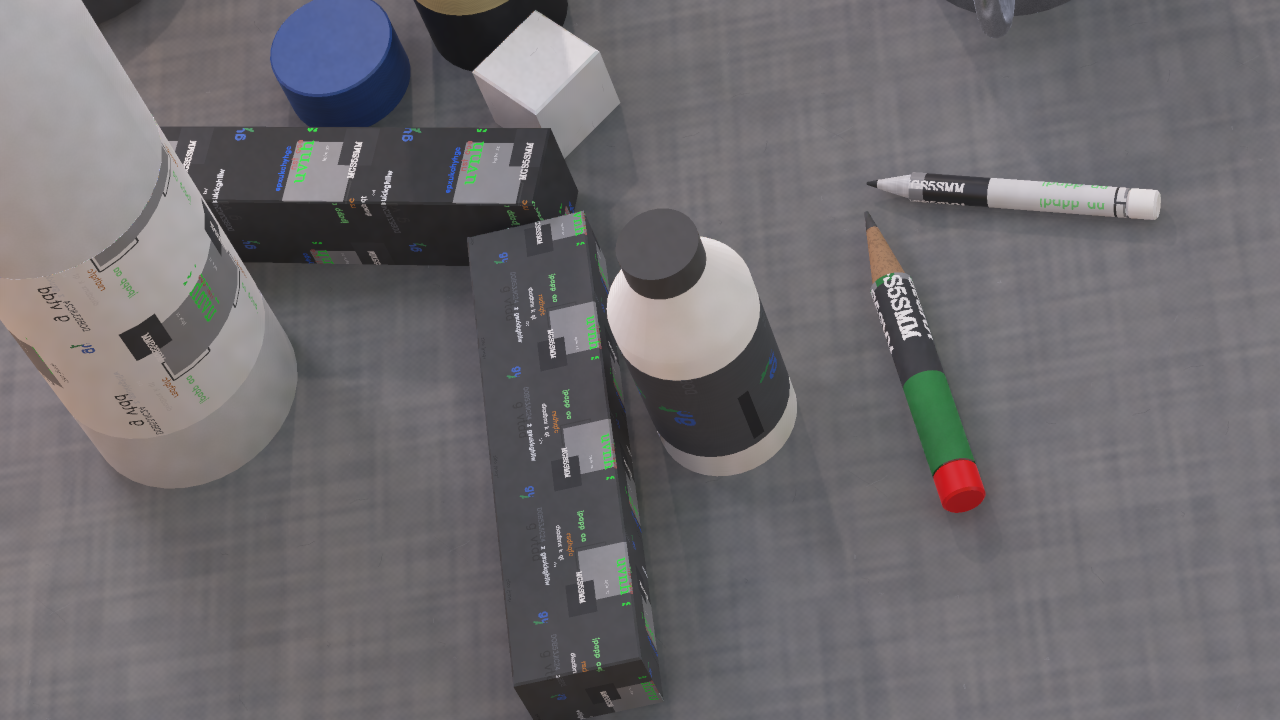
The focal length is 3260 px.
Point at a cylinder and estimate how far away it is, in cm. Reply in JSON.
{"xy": [340, 63], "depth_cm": 134.2}
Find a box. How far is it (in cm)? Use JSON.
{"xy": [562, 473], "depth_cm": 120.3}
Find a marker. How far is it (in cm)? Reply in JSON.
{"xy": [922, 378], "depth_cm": 121.3}
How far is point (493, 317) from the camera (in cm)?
124.7
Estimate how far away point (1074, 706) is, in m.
1.148
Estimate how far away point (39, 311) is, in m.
1.176
